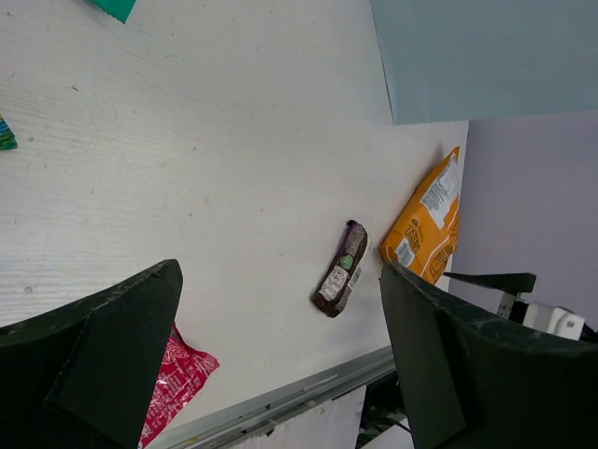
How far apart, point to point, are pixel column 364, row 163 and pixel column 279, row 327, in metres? 0.247m
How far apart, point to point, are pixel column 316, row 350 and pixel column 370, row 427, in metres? 0.243m
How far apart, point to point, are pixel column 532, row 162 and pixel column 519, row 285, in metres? 0.477m
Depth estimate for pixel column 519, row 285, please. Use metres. 0.405m
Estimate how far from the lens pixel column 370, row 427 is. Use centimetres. 60.3cm
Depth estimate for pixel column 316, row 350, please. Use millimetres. 467mm
